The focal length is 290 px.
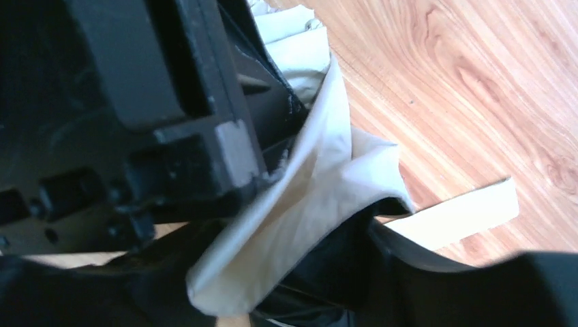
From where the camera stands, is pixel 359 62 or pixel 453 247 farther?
pixel 359 62

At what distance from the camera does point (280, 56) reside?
143 mm

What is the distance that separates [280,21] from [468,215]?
190 mm

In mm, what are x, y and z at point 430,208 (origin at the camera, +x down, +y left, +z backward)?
(33, -101, -202)

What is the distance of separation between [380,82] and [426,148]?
56 millimetres

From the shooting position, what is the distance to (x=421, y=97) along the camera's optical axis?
0.639 ft

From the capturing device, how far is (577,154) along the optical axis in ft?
0.85

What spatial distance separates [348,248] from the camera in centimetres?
10.8

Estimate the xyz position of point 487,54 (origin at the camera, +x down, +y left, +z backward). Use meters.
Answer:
(-0.080, -0.149, -0.215)

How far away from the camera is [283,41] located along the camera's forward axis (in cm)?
14.8

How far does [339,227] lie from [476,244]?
6.90 inches

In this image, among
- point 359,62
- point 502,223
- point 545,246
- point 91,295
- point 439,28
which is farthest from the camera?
point 545,246

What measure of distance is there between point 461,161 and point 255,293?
18.4cm

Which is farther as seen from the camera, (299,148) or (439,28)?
(439,28)

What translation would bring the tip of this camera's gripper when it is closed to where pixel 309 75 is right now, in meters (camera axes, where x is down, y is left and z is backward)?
(-0.062, -0.018, -0.002)

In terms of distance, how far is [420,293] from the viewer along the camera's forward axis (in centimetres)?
8.4

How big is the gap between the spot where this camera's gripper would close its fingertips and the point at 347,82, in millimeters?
82

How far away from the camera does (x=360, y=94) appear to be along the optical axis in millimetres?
178

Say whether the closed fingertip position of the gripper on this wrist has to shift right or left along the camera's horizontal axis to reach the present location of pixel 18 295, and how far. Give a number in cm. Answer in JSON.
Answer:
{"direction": "left", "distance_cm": 3.9}

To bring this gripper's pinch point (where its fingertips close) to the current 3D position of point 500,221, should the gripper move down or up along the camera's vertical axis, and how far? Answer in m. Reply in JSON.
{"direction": "down", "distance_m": 0.029}

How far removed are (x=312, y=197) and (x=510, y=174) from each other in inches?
8.36

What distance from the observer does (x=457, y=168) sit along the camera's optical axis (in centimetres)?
21.0

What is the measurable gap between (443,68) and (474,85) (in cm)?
3.2

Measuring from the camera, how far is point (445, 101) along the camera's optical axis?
202 mm

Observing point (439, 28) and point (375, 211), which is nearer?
point (375, 211)

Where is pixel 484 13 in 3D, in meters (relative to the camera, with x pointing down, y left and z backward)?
(-0.108, -0.145, -0.212)

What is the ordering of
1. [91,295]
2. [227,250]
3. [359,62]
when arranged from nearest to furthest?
1. [91,295]
2. [227,250]
3. [359,62]
